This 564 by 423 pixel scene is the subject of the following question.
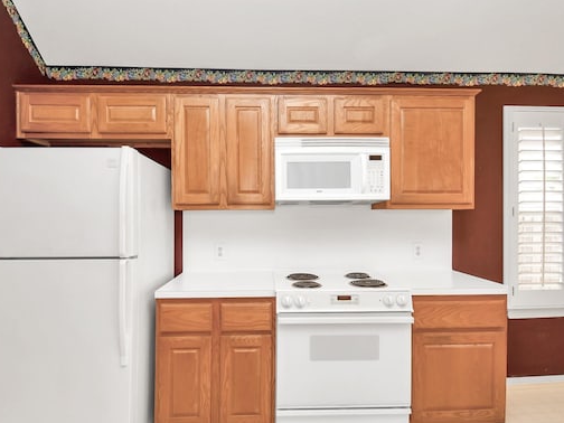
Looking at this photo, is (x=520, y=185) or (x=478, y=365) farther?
(x=520, y=185)

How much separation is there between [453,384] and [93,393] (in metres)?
2.00

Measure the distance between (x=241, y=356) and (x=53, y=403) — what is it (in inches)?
38.3

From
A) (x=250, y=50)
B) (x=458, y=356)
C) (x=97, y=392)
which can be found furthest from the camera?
(x=250, y=50)

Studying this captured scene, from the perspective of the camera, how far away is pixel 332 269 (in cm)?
286

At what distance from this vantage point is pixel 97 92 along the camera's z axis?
2442 millimetres

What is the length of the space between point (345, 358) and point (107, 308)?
4.29 feet

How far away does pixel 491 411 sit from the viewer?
2.26 m

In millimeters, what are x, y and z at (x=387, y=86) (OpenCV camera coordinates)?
(806, -954, 2938)

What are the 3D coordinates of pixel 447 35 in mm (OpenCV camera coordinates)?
(1152, -1232, 2703)

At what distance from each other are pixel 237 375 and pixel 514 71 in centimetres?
297

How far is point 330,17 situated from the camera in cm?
255

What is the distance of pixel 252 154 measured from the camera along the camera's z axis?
252 centimetres

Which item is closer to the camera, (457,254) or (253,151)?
(253,151)

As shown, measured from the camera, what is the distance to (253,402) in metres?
2.15

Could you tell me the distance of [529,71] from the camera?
9.75 ft

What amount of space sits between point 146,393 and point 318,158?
1.75m

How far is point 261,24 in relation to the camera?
2.57 metres

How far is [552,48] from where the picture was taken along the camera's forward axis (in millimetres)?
2844

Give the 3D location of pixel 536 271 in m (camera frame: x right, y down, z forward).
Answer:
(1.94, 0.46, 2.94)

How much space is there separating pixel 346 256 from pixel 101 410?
185cm

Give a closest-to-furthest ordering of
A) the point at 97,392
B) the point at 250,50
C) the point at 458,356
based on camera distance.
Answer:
1. the point at 97,392
2. the point at 458,356
3. the point at 250,50

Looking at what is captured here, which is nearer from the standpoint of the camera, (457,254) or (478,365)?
(478,365)
